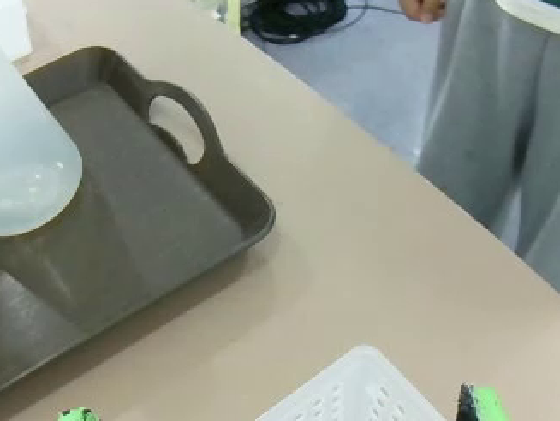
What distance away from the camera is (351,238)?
0.426 metres

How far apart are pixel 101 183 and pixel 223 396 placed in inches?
7.90

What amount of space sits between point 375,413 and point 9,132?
0.947ft

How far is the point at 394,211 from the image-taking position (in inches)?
17.39

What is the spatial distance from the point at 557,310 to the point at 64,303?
1.082 ft

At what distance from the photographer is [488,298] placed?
0.391 m

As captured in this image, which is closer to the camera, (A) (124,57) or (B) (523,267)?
(B) (523,267)

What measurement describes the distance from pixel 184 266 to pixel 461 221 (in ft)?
0.651

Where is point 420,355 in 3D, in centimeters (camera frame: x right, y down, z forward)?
(8.6, 8.8, 36.6)

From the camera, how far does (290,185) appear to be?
1.512 ft

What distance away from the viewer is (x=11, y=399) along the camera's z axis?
351mm

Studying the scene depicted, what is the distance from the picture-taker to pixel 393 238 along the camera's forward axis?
425mm

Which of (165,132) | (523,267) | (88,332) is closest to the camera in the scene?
(88,332)

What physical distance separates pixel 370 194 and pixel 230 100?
15.6 cm

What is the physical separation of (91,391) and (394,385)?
0.188m

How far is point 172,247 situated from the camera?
0.422 m

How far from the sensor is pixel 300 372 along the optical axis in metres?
0.361

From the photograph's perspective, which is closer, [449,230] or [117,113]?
[449,230]

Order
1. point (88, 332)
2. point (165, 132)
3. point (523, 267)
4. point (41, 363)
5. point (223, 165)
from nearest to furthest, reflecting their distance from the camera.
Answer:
point (41, 363) → point (88, 332) → point (523, 267) → point (223, 165) → point (165, 132)

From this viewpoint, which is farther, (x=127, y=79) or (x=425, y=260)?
(x=127, y=79)

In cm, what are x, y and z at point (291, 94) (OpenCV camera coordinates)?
(1.0, -10.0, 53.1)

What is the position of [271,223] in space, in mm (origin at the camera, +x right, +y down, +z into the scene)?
(-6, 8, 402)

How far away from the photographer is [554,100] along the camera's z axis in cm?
60.8
